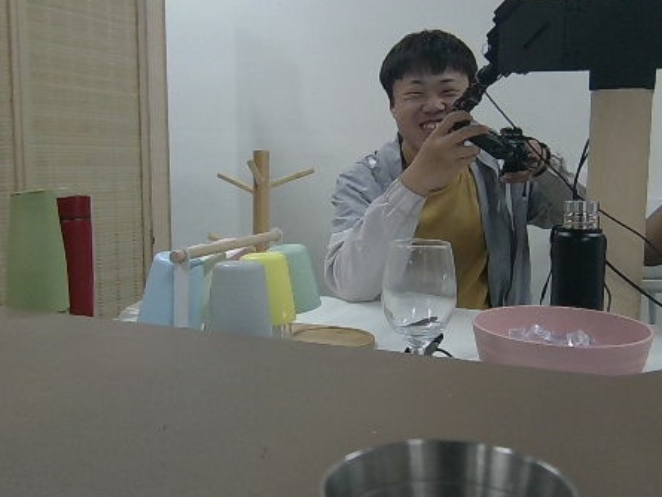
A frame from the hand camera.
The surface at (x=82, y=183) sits 1830 millimeters from the camera.
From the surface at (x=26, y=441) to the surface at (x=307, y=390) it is 193 millimeters.
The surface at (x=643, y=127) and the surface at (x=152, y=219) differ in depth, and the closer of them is the surface at (x=643, y=127).
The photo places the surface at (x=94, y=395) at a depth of 519 millimeters.
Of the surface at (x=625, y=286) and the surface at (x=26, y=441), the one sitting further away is the surface at (x=625, y=286).
